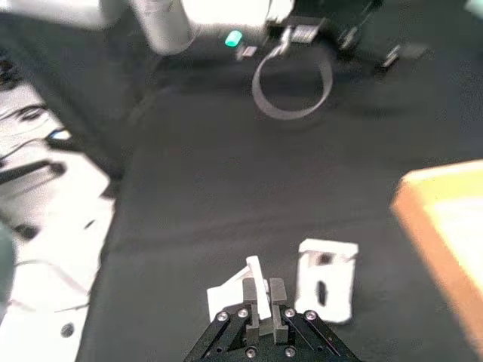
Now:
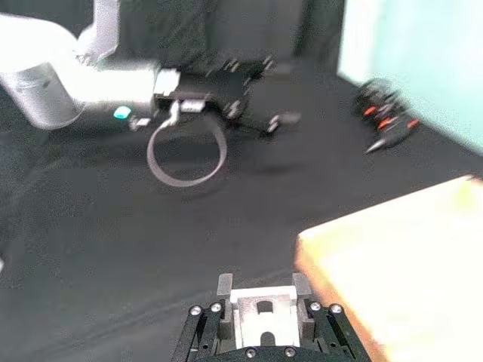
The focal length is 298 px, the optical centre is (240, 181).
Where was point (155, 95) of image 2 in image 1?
[267, 22]
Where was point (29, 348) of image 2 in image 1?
[150, 236]
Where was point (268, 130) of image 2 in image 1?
[383, 64]
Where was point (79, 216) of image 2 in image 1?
[185, 139]
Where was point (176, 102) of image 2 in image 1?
[287, 30]
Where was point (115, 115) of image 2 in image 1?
[227, 41]
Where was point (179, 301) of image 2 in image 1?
[272, 223]
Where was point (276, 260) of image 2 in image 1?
[370, 203]
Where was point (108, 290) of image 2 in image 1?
[210, 204]
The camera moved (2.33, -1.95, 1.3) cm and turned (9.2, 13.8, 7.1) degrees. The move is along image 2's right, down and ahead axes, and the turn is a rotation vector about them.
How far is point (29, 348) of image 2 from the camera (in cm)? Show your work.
Same point in image 1: (150, 236)
Lens distortion: small
Without the rotation = (150, 236) rotated by (-9.2, -13.8, -7.1) degrees = (69, 315)
Shift in x = 69 - 29 = 40 px
Pixels from centre = 69 - 240 = -171 px
Depth = (focal length × move right - pixels from centre × move ahead) / shift = (298 × 2.33 - (-171) × 1.3) / 40 = (694.34 - (-222.3)) / 40 = 916.64 / 40 = 22.9 cm
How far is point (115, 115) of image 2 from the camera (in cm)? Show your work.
Same point in image 1: (227, 41)
Lens distortion: small
Without the rotation = (227, 41) rotated by (-9.2, -13.8, -7.1) degrees = (142, 98)
Shift in x = 142 - 115 = 27 px
Pixels from centre = 142 - 240 = -98 px
Depth = (focal length × move right - pixels from centre × move ahead) / shift = (298 × 2.33 - (-98) × 1.3) / 27 = (694.34 - (-127.4)) / 27 = 821.74 / 27 = 30.4 cm
